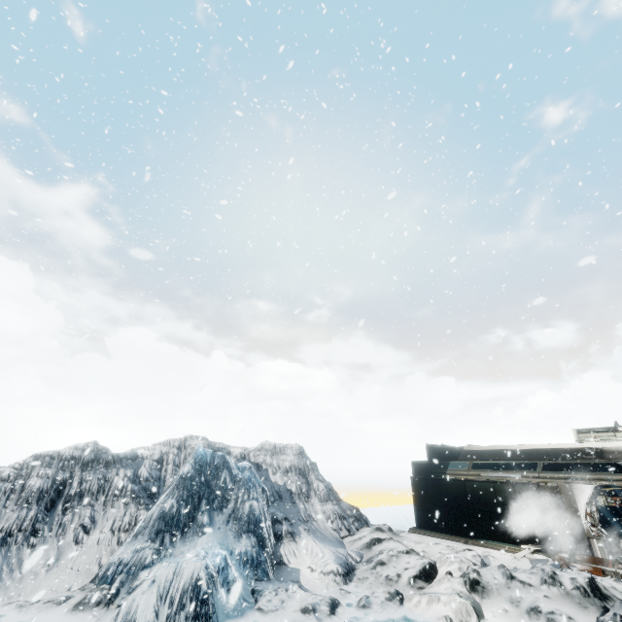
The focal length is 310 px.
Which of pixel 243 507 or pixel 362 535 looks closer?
pixel 243 507

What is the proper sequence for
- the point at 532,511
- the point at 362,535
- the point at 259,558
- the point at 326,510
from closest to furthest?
the point at 259,558 → the point at 532,511 → the point at 362,535 → the point at 326,510

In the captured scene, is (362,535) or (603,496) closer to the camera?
(362,535)

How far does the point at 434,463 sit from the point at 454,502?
2.77 metres

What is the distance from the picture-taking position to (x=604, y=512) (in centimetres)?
1855

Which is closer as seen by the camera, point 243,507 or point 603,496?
point 243,507

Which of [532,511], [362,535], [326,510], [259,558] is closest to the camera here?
[259,558]

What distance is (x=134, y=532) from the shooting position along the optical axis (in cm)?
1385

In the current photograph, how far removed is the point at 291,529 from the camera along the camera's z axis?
613 inches

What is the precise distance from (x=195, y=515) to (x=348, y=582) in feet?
24.1

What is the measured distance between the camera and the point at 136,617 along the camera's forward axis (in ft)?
29.8

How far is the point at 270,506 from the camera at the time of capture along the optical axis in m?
17.2

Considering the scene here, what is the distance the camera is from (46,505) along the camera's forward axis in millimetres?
13969

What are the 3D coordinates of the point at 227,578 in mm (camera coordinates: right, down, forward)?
(-2991, 9638, 11195)

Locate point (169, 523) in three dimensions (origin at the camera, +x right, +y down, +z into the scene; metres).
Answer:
(-6.24, 9.38, 13.73)

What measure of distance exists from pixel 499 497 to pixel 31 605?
1950 cm

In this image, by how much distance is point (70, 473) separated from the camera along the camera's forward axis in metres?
15.5

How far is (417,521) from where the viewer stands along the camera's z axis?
1881 cm

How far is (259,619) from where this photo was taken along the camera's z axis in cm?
988

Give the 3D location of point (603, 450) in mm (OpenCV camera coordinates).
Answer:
(14218, 6790, 15141)

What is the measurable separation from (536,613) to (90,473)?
63.8 feet

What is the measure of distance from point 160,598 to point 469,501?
15114mm

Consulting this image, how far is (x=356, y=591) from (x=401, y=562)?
7.51 feet
